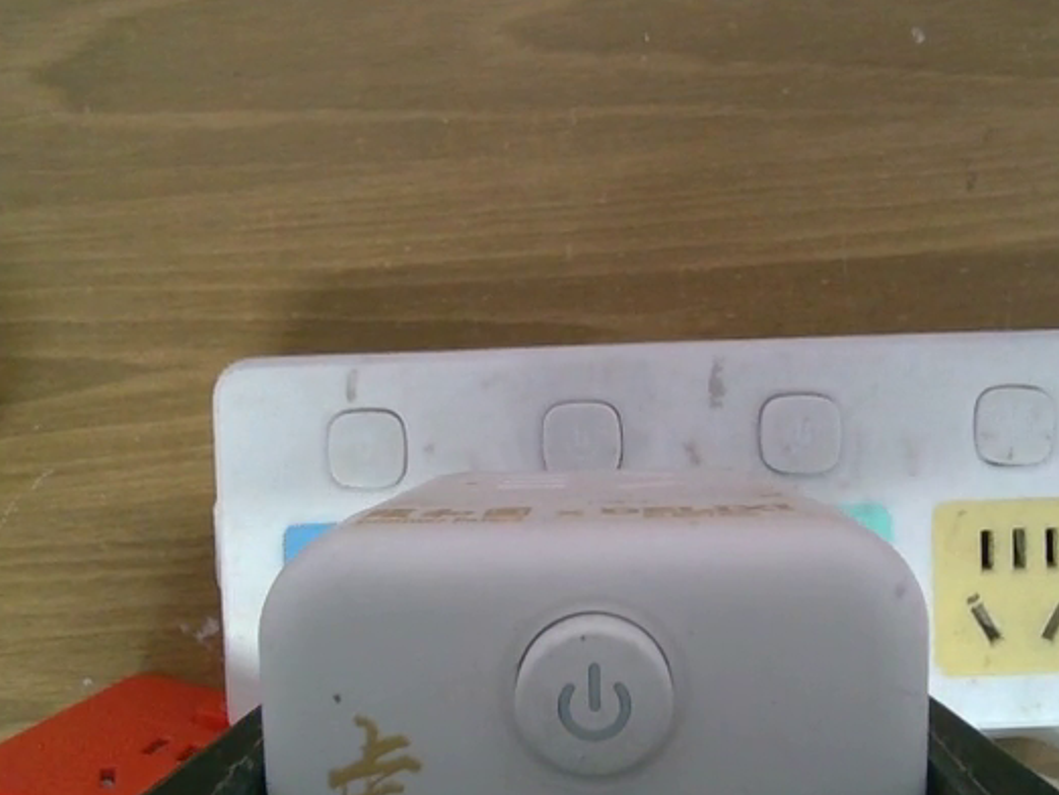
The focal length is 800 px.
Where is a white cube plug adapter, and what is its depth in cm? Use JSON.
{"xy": [583, 698], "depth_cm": 6.2}
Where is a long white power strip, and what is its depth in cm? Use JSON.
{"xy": [1047, 475], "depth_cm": 15.2}
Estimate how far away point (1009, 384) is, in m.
0.152
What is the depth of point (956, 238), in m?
0.181
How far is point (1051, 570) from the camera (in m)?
0.152
